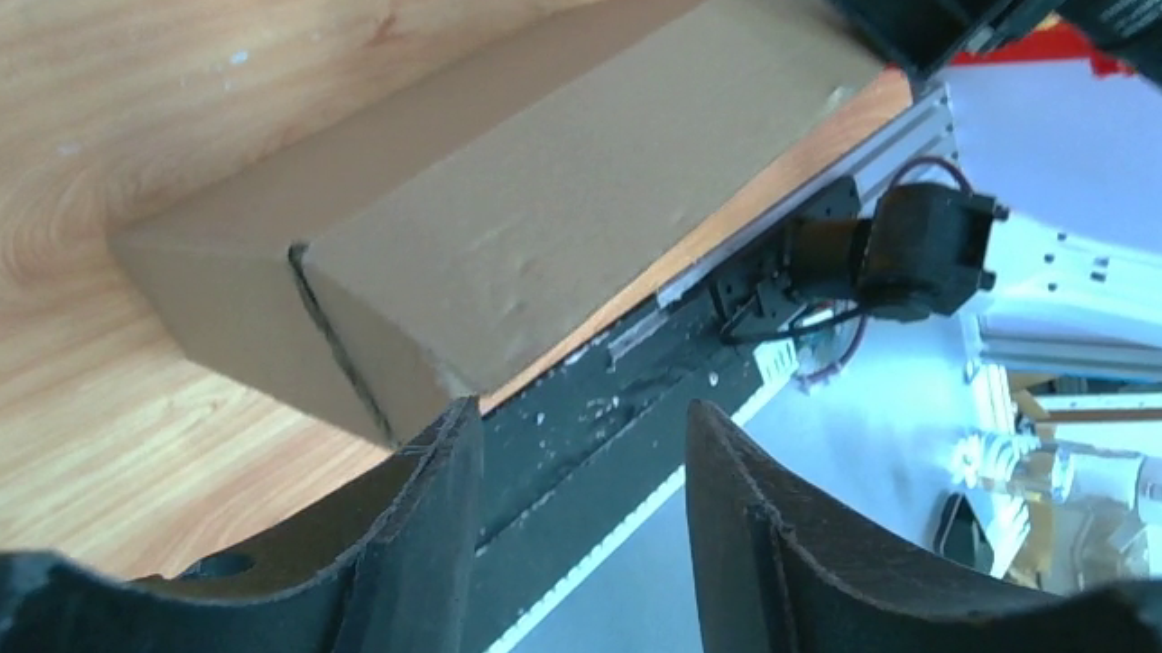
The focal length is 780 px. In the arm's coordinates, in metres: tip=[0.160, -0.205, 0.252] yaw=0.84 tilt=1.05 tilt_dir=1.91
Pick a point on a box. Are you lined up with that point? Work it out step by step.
Box: pixel (533, 222)
Where the gripper would land if lowered straight down: (216, 344)
Offset right in the picture: about 0.014 m
Offset up in the picture: about 0.040 m
Picture right, in the arm's axes = (cos(yaw), sin(yaw)) = (cos(0.84), sin(0.84)) = (0.667, 0.745)
Picture up, in the arm's axes = (-sin(yaw), cos(yaw)) = (-0.745, 0.667)
Move = offset right * picture right + offset up * picture up = 0.014 * (0.667, 0.745) + 0.040 * (-0.745, 0.667) = (-0.020, 0.037) m
New position = tip + move = (0.160, -0.205) + (-0.020, 0.037) = (0.140, -0.168) m
Length of the move = sqrt((-0.020)^2 + 0.037^2) = 0.042 m
Lined up (within 0.02 m)? 0.042 >= 0.02, so no
